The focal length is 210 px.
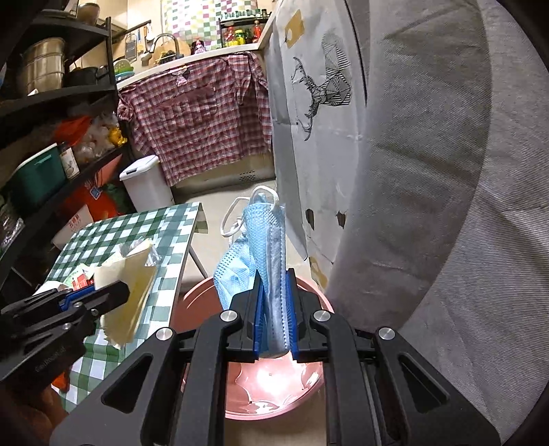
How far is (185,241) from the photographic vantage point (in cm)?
38.4

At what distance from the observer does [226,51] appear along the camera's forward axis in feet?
2.546

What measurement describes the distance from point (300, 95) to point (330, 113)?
122 mm

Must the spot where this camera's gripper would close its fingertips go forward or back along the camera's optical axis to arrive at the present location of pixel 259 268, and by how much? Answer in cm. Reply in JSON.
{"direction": "back", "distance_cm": 1.8}

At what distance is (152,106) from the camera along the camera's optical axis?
33.18 inches

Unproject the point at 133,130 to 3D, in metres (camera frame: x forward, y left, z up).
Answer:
(0.889, 0.783, 0.521)

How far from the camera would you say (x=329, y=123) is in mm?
306

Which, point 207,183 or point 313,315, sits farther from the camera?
point 207,183

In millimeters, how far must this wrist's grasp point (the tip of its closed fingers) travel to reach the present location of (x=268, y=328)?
33

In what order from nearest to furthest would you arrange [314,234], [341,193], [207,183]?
[341,193], [314,234], [207,183]

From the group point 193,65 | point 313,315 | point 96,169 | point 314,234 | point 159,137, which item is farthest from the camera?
point 159,137

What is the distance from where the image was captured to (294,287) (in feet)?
0.335

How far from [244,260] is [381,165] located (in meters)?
0.137

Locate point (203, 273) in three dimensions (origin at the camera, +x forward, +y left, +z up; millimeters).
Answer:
(601, 214, -148)

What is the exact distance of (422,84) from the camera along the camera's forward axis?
0.100 meters

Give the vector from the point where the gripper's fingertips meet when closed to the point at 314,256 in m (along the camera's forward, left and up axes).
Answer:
(0.453, -0.111, -0.053)

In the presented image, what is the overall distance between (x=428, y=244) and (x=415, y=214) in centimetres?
3.1

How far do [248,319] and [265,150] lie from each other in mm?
1149

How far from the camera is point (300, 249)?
0.768 meters

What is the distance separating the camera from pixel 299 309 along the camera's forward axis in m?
0.085

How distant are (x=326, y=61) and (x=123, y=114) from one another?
3.520ft

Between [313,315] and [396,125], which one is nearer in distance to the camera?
[313,315]

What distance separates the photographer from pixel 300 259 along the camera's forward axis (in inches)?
29.01

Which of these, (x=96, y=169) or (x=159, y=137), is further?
(x=159, y=137)

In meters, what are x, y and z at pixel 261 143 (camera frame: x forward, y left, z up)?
(1.108, 0.071, 0.451)

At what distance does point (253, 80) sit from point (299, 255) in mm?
855

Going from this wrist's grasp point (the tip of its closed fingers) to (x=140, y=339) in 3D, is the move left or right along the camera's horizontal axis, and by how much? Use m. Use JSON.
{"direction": "left", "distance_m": 0.182}
